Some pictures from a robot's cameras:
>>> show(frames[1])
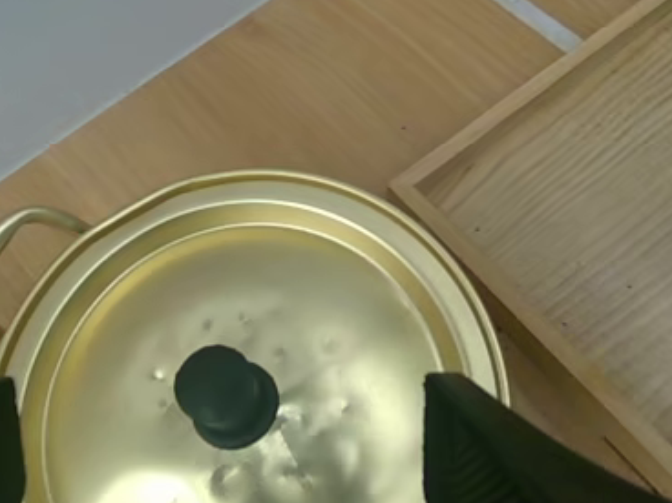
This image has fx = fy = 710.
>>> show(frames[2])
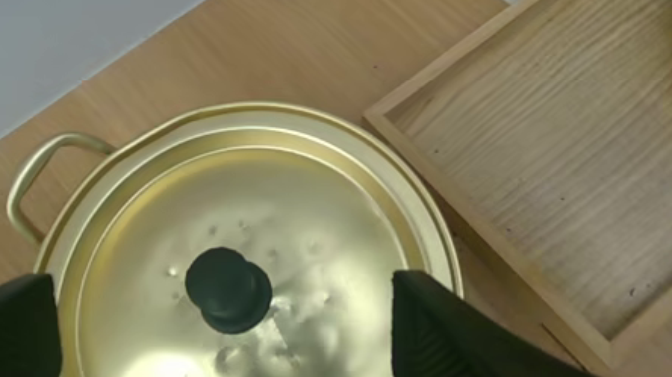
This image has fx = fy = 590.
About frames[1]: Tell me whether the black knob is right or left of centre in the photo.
left
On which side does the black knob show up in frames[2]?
left
